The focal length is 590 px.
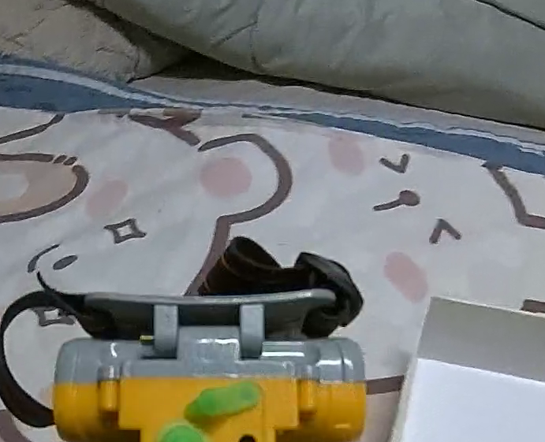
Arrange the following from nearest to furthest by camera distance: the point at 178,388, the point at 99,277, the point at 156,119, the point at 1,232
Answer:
the point at 178,388 < the point at 99,277 < the point at 1,232 < the point at 156,119

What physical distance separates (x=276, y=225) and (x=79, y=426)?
0.337 m

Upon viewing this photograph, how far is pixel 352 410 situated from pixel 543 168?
463 millimetres

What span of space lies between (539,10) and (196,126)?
0.432m

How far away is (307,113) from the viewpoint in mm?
606

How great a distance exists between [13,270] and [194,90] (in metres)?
0.368

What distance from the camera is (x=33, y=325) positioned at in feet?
1.206

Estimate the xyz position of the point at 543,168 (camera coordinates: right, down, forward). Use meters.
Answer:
(0.249, -0.056, 0.502)

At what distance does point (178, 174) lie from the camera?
49.6 cm

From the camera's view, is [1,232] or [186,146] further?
[186,146]

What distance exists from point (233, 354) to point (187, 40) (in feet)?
2.090

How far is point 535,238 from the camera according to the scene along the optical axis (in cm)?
43.4

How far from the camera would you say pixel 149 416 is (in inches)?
4.05

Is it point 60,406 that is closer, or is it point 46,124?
point 60,406

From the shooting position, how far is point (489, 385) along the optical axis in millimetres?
324

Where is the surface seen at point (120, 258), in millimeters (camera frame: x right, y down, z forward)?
(-112, 26, 425)

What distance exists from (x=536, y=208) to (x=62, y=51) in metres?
0.542

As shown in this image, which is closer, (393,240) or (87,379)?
(87,379)

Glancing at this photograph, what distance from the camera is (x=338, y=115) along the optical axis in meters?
0.614

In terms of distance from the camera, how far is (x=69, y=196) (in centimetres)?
49.0

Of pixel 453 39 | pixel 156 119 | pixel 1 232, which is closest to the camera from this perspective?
pixel 1 232

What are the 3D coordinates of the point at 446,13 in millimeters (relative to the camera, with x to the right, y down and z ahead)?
(206, -249, 643)

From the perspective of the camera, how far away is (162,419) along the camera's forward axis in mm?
103
